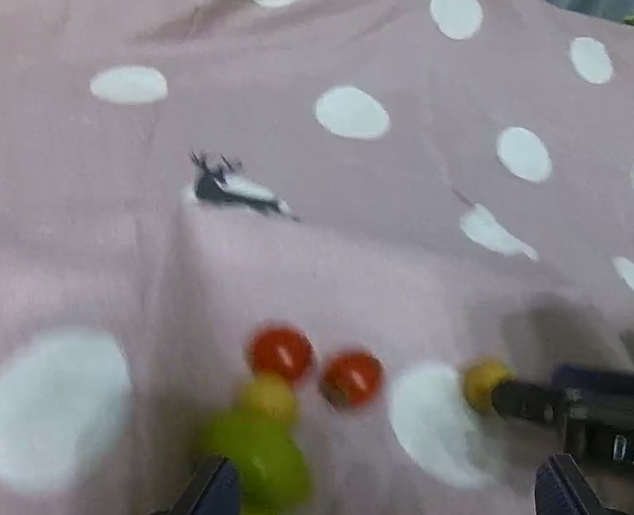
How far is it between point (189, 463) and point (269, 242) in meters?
0.128

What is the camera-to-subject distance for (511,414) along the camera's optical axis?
8.35 inches

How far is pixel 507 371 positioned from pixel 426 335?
0.049 metres

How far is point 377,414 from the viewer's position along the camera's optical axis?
23.3cm

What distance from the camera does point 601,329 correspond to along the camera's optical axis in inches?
11.70

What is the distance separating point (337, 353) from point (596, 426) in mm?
120

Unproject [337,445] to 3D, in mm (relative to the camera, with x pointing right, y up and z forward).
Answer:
(8, -82, 214)

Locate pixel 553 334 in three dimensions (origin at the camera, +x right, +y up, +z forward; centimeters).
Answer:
(14.8, -4.7, 29.4)

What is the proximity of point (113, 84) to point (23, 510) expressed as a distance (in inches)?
14.00

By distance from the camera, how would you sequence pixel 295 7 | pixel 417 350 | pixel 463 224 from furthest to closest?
pixel 295 7
pixel 463 224
pixel 417 350

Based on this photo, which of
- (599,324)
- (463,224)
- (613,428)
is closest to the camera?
(613,428)

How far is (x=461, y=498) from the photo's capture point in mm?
207

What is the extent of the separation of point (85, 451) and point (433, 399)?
0.559 feet

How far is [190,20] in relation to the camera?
1.439 feet

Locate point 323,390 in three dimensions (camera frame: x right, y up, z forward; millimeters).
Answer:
(2, -61, 232)

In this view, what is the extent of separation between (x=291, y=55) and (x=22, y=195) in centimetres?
29.6

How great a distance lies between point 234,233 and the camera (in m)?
0.259

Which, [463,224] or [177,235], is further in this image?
[463,224]

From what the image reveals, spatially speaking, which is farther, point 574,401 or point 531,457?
point 531,457

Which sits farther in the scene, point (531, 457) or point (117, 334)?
point (531, 457)

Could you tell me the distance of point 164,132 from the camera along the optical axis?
36.2 centimetres

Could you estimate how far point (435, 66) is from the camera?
50.5 cm

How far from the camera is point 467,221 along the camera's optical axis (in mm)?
383
